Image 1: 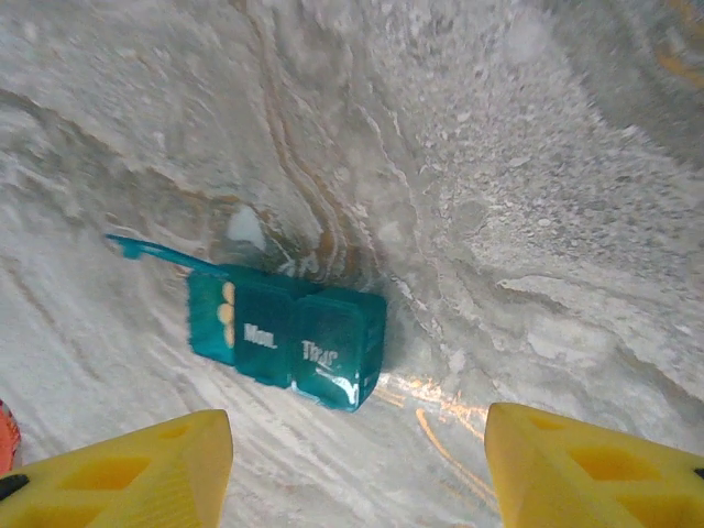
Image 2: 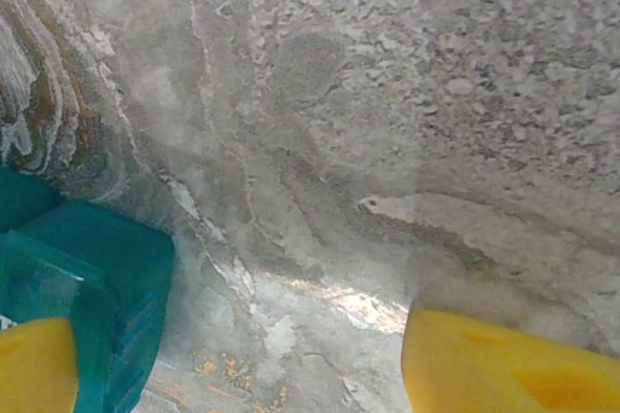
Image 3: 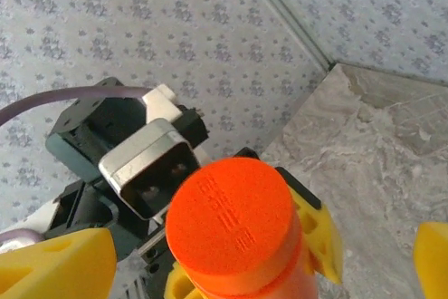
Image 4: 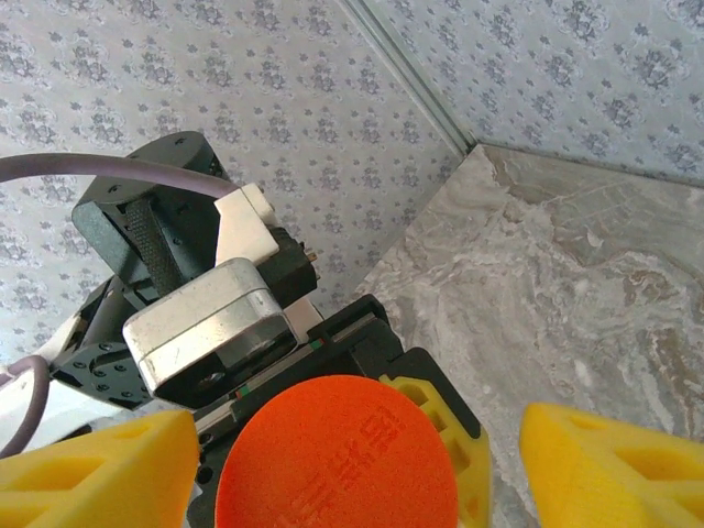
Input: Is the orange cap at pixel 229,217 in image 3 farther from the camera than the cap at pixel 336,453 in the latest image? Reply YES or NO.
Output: YES
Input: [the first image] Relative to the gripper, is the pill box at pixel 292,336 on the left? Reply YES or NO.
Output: YES
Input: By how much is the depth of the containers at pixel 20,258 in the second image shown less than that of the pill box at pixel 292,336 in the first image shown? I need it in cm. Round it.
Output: 6 centimetres
